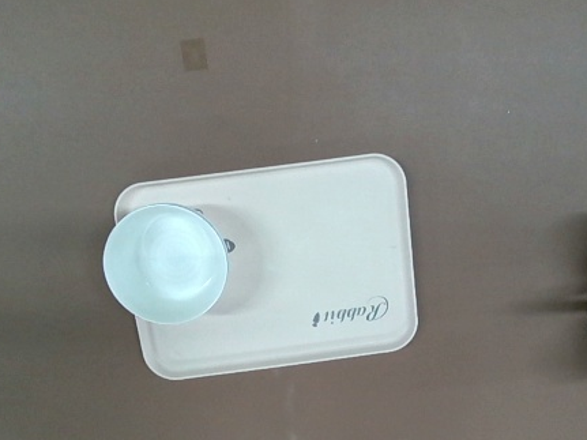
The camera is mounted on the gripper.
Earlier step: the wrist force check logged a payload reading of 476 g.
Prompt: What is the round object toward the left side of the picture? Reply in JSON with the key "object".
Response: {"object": "bowl or cup"}

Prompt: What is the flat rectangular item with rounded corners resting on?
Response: A brown surface

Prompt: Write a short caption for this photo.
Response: Pale bowl on a tray

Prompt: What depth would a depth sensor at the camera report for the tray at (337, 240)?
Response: About 22.4 inches.

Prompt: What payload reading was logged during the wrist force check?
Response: The logged payload reading was 476 g.

